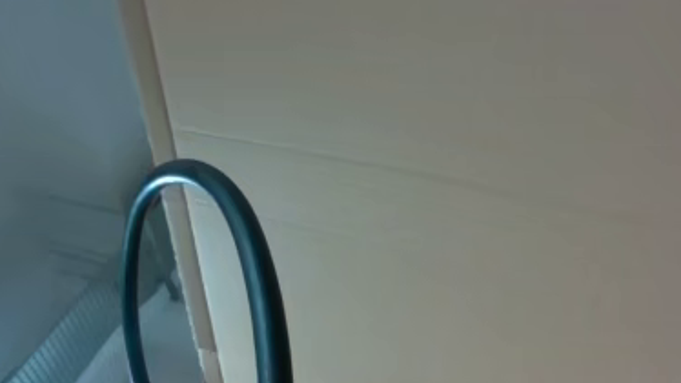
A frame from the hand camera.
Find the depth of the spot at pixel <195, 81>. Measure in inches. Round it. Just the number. 23
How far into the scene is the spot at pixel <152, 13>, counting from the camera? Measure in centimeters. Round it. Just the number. 56
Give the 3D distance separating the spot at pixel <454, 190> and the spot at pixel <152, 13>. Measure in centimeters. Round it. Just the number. 33
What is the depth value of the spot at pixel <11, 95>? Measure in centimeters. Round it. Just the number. 213
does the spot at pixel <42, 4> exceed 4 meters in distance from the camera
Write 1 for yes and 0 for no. 0
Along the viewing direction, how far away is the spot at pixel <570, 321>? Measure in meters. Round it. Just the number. 0.58
